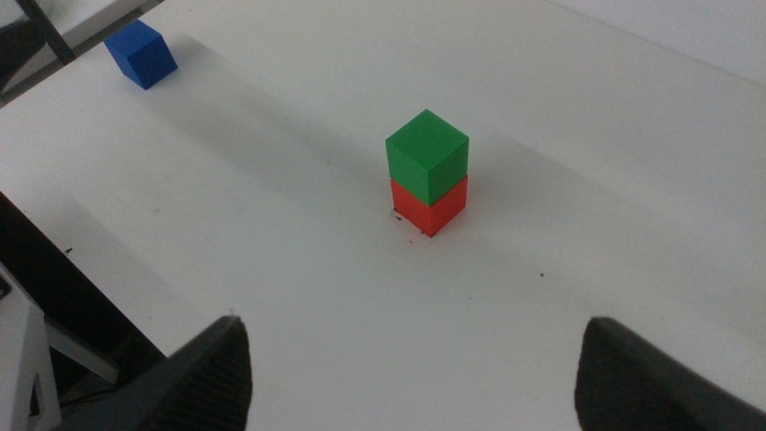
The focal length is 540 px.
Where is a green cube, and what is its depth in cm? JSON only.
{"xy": [426, 147], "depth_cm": 43.5}
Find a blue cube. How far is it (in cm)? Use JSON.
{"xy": [137, 46], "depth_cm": 62.6}
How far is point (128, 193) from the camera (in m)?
0.568
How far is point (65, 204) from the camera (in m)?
0.568
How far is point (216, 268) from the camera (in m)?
0.511
